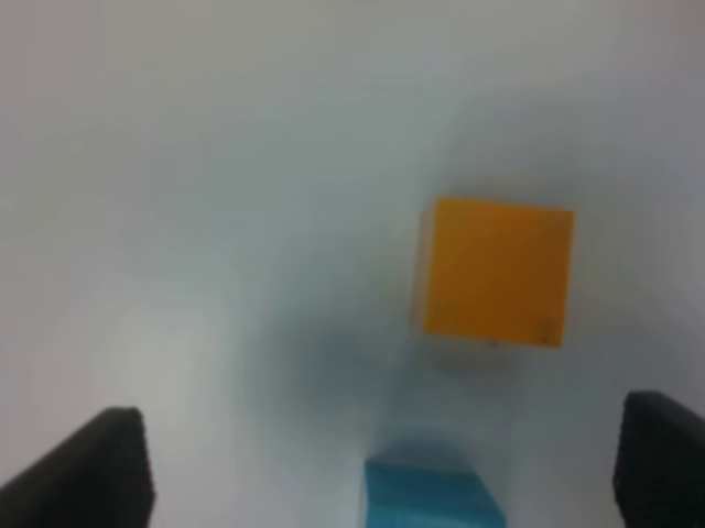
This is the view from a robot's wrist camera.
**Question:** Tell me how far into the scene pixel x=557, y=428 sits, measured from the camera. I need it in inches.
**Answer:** Roughly 8.6 in from the viewpoint.

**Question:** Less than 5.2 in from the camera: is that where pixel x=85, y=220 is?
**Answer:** no

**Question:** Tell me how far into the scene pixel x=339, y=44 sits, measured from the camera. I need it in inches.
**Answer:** It's roughly 8.7 in from the lens.

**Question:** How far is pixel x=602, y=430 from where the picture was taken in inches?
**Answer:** It's 8.6 in away.

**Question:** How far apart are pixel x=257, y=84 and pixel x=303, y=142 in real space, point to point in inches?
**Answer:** About 1.0 in.

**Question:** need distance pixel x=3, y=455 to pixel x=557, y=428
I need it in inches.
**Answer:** The distance is about 6.9 in.

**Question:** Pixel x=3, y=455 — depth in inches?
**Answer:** About 8.4 in.

